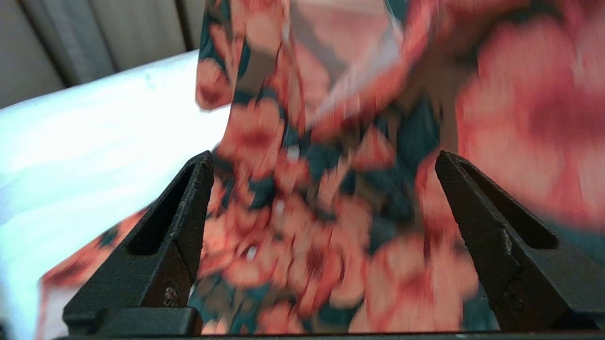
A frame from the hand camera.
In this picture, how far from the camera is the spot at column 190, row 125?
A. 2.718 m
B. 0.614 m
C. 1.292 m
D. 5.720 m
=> B
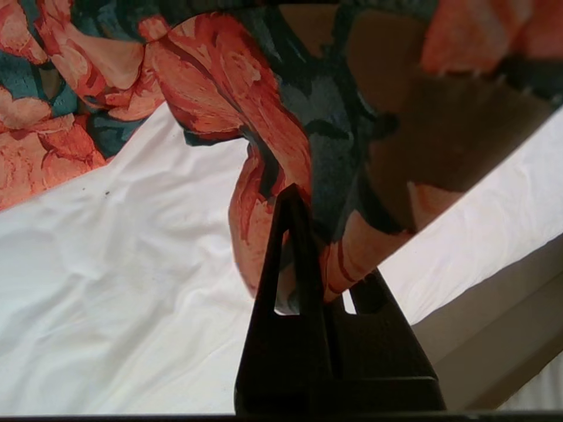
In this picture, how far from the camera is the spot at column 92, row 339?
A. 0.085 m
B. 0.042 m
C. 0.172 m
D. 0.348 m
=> D
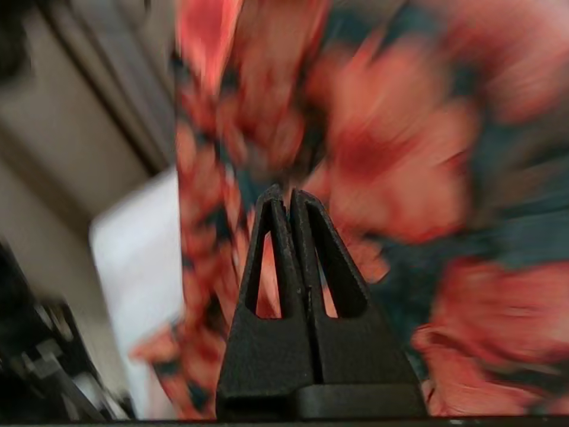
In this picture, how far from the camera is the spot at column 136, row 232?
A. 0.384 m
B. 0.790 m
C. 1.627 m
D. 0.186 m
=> B
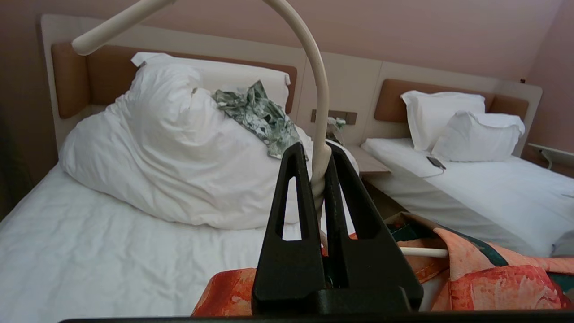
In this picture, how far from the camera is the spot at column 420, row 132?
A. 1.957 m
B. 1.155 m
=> A
